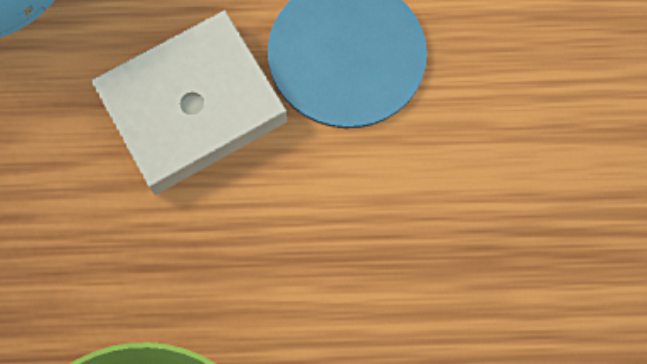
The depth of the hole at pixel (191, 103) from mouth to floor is 0.4 cm.
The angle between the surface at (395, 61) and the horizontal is 0°.
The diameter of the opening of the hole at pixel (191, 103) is 1.2 cm.
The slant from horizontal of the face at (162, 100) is 0°.
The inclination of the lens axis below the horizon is 76°.
